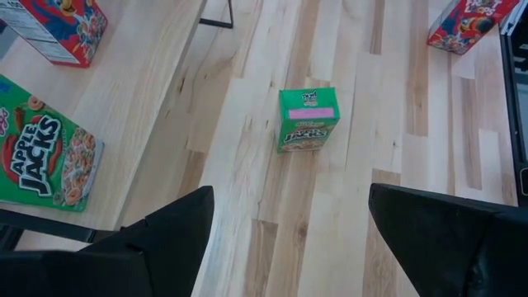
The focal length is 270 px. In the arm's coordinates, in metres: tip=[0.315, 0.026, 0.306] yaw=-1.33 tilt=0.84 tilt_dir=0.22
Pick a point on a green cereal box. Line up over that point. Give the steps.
Green cereal box: at (308, 107)
Going straight down, the gripper lands at: (270, 265)
Offset right in the image ≈ 0.045 m
Offset up in the image ≈ 0.165 m
Image right, in the arm's axes = (cos(yaw), sin(yaw)) = (cos(-1.33), sin(-1.33)) = (0.238, -0.971)
Image up, in the arm's axes = (-sin(yaw), cos(yaw)) = (0.971, 0.238)
Move = offset right * image right + offset up * image up = 0.045 * (0.238, -0.971) + 0.165 * (0.971, 0.238) = (0.171, -0.004) m
New position = tip + move = (0.315, 0.026) + (0.171, -0.004) = (0.486, 0.022) m
Distance to move = sqrt(0.171^2 + (-0.004)^2) = 0.171 m
Lined up before moving (within 0.02 m)? 0.171 >= 0.02, so no
